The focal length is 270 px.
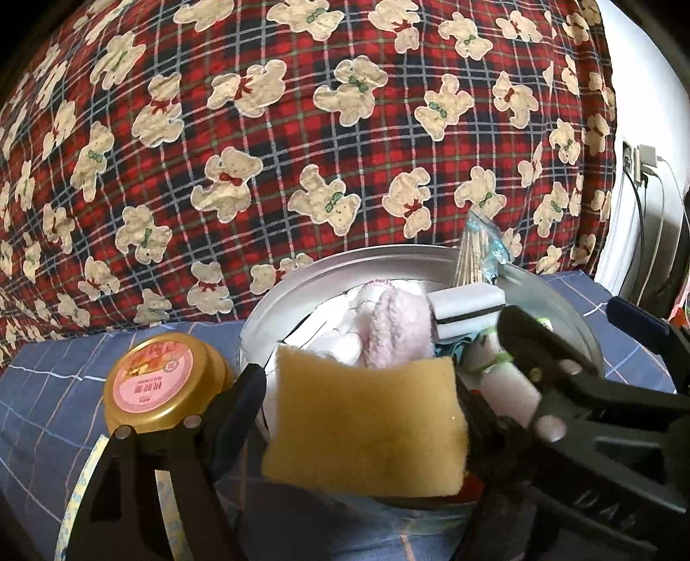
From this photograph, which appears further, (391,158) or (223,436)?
(391,158)

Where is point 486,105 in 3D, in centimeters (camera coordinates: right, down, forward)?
(16.1, -22.3, 21.6)

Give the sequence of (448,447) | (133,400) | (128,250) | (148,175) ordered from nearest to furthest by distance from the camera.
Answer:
(448,447) → (133,400) → (148,175) → (128,250)

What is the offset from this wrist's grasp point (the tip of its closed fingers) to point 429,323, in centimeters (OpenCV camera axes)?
(6.0, -1.6, 5.6)

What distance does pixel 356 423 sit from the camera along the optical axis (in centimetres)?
7.3

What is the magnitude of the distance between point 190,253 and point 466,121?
336 millimetres

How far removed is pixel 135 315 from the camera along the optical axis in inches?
10.35

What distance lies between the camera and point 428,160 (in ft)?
0.821

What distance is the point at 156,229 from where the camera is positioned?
216mm

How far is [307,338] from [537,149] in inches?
14.36

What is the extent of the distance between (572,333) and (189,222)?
0.367m

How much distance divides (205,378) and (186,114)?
8.96 inches

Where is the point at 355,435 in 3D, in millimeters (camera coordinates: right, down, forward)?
(2, 41, 72)

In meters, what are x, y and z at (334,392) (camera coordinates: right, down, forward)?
(-0.004, 0.029, 0.078)

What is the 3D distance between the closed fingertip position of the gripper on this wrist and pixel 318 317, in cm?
14.3

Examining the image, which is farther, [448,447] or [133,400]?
[133,400]

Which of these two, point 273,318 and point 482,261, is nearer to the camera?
point 273,318

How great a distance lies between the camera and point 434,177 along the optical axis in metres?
0.261

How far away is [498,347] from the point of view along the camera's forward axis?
0.161 m

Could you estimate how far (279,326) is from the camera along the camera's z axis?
0.222 m

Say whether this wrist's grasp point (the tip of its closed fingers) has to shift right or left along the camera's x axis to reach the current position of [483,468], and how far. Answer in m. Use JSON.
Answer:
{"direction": "right", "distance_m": 0.040}

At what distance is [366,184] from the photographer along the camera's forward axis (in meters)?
0.254

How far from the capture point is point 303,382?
0.080m

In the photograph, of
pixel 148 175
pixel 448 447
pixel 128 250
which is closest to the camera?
pixel 448 447

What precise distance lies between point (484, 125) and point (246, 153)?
26.2 cm

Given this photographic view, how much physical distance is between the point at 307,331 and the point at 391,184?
175 mm

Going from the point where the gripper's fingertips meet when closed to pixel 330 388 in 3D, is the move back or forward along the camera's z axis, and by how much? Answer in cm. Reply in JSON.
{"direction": "back", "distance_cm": 5.2}
